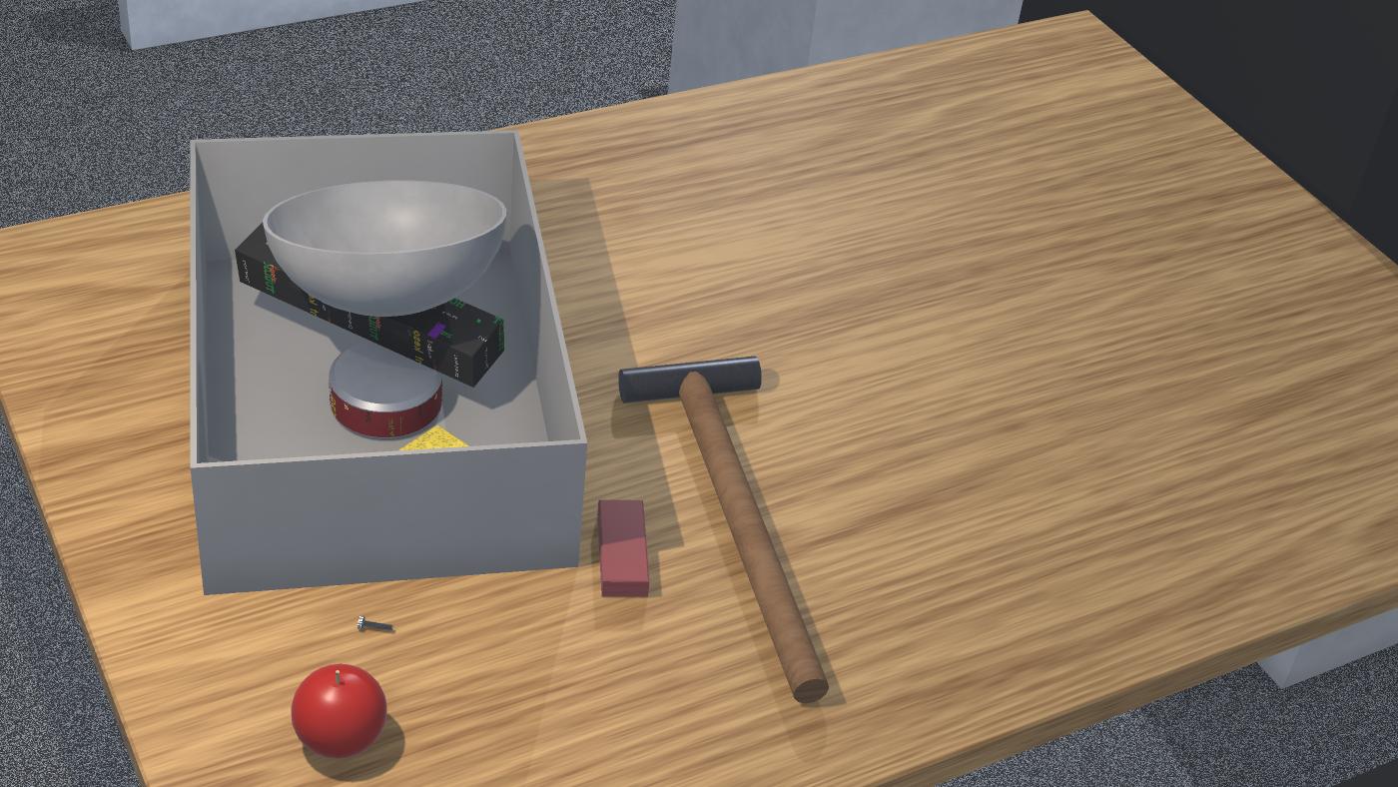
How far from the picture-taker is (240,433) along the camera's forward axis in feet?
4.802

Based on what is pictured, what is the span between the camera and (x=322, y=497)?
4.280ft

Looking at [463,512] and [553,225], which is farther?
[553,225]

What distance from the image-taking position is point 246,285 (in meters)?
1.598

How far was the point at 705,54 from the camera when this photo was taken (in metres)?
3.027

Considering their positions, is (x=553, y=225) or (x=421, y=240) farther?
(x=553, y=225)

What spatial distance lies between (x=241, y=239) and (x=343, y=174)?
0.104 m

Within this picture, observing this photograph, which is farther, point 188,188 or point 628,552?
point 188,188

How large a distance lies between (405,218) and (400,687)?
1.305 feet

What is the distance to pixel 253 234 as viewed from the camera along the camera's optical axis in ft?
4.978

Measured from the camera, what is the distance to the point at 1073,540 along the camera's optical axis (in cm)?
146.4

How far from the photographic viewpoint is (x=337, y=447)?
1462 mm

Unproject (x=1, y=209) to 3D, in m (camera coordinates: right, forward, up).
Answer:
(-1.010, 2.831, 0.267)

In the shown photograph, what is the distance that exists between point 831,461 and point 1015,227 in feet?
1.242

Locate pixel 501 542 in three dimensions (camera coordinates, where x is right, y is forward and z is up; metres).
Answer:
(-0.138, 1.365, -0.104)

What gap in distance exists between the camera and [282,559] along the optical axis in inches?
52.56

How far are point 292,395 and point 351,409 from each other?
0.070m
